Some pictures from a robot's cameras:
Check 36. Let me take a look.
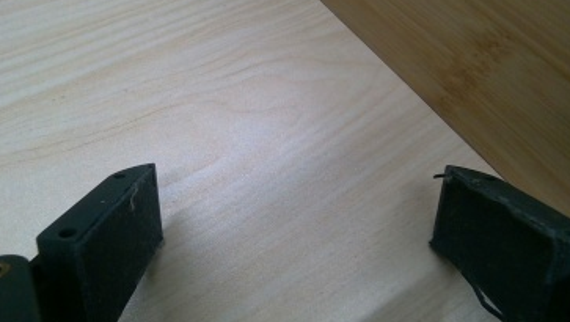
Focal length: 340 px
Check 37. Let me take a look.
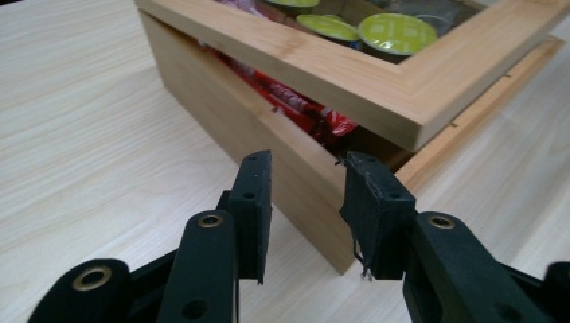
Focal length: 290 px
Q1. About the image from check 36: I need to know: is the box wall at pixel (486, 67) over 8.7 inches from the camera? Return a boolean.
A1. false

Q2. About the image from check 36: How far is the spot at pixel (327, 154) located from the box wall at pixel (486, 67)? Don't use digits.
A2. two inches

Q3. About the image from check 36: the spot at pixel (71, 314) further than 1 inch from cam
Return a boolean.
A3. true

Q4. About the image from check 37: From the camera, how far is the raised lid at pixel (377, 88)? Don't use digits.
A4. five inches

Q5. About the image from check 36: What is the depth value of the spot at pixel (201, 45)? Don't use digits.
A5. five inches

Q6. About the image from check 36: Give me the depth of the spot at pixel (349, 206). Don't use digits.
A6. four inches

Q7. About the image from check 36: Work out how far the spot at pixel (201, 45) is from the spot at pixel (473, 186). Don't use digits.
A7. four inches

